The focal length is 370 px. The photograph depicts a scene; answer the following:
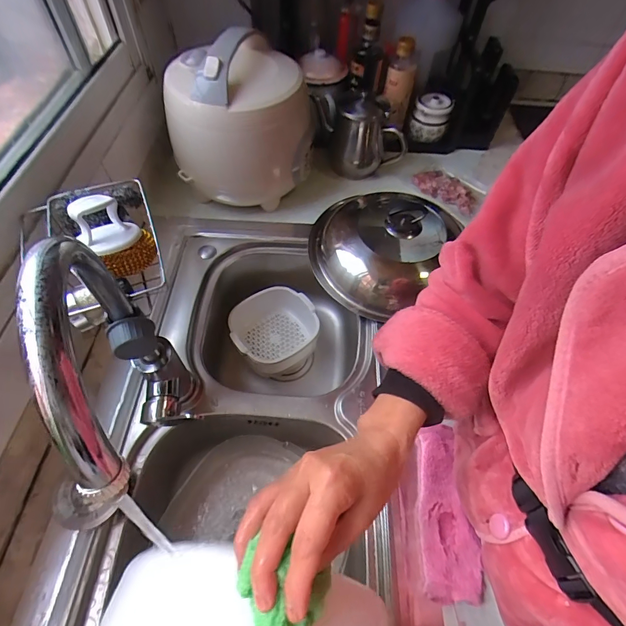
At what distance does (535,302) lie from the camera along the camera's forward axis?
23.0cm

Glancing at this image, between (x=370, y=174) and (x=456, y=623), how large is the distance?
74.1 cm

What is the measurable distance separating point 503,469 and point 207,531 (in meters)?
0.435

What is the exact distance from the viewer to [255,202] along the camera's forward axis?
2.305 ft

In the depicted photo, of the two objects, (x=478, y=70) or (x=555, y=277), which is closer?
(x=555, y=277)

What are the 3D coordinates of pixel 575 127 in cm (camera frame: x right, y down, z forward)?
(15.2, -10.8, 21.6)

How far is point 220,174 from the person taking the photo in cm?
68.7

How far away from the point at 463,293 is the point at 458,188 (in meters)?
0.484

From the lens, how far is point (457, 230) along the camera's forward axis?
0.828 m

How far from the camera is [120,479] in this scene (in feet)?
0.679

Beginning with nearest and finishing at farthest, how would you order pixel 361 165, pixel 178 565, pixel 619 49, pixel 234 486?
pixel 619 49
pixel 178 565
pixel 234 486
pixel 361 165

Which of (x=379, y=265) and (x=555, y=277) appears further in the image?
(x=379, y=265)

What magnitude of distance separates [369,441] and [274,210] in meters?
0.530

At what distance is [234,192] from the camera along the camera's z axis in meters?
0.671

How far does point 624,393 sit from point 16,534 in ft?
1.942

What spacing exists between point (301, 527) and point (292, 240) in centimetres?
53.0

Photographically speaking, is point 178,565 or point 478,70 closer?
point 178,565

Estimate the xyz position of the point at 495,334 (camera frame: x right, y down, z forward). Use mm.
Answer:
(171, 20, 349)

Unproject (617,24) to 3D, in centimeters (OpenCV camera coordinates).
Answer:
(71.0, -67.3, 86.9)

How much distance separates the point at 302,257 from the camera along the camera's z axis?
0.716 m

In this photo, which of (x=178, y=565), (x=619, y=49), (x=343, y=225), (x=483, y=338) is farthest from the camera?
(x=343, y=225)

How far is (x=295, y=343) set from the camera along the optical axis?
2.429 feet

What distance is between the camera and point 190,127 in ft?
1.948
